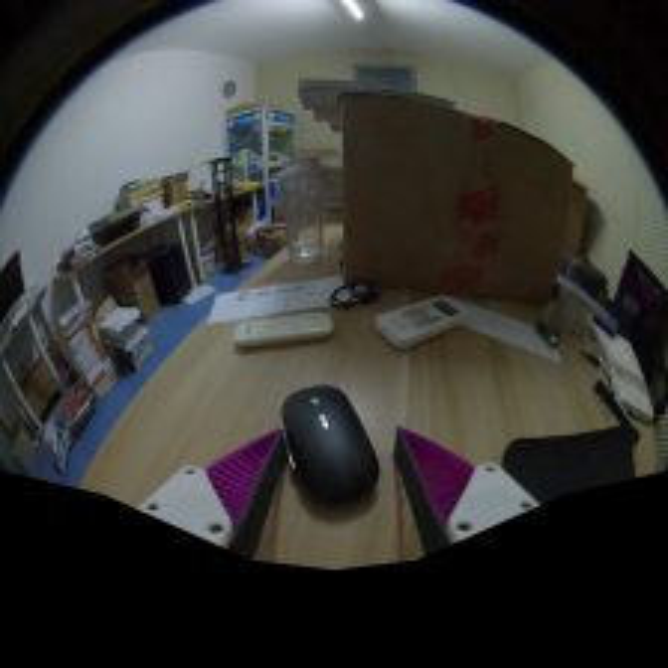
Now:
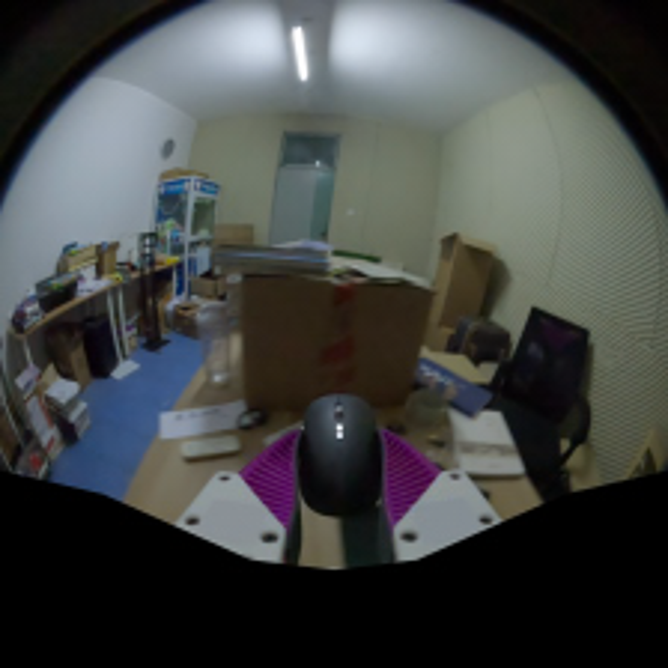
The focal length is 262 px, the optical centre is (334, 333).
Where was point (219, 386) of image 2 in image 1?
[306, 263]
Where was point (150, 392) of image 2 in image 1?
hidden
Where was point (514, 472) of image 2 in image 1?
[648, 414]
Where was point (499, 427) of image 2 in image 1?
[632, 358]
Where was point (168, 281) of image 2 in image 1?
[248, 207]
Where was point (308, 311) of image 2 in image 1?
[440, 140]
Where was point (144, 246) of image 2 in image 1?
[217, 171]
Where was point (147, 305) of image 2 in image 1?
[225, 231]
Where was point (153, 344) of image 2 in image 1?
[233, 268]
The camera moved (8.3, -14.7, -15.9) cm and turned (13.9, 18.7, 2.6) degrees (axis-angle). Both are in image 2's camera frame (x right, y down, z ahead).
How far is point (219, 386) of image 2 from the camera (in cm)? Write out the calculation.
Same point in image 1: (306, 263)
Lens distortion: too large to triangulate
Depth by eye ~ 62.7 cm
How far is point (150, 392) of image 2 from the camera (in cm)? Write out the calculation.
Same point in image 1: hidden, so can't triangulate
Depth by eye ~ 154.1 cm
